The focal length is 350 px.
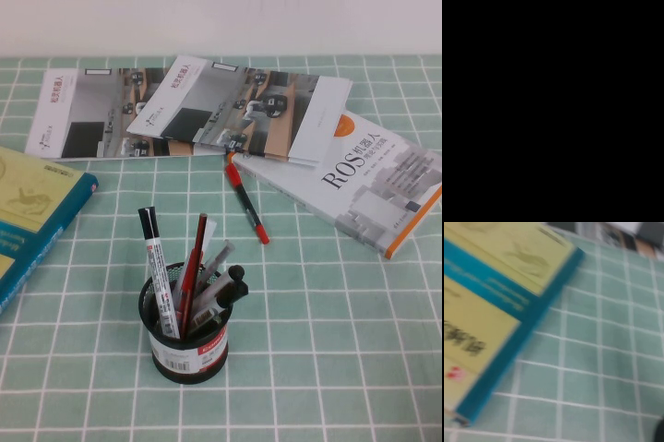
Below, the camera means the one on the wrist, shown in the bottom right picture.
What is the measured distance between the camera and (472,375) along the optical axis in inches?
12.68

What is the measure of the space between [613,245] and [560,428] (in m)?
0.29

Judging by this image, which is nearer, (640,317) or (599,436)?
(599,436)

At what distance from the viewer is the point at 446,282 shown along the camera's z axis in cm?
36.3

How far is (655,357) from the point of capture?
0.43 m

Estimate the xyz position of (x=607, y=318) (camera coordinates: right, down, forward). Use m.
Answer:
(0.068, -0.017, 0.440)

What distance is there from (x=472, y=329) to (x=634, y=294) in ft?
0.78

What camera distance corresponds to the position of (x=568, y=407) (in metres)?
0.36

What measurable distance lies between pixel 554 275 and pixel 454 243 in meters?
0.12

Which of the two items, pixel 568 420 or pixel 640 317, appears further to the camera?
pixel 640 317

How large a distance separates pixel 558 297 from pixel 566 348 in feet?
0.23

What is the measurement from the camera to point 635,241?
53.4 cm

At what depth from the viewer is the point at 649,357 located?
430 millimetres

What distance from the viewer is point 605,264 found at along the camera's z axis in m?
0.49

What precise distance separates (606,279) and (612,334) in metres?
0.09

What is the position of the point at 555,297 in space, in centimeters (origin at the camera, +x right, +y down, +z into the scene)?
(0.2, -4.1, 40.7)

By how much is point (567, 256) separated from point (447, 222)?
0.475 ft

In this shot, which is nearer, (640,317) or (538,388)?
(538,388)

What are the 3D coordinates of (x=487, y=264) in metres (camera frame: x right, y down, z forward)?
(-0.073, -0.075, 0.393)

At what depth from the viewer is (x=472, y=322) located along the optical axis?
13.75 inches

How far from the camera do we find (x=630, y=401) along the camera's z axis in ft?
1.27
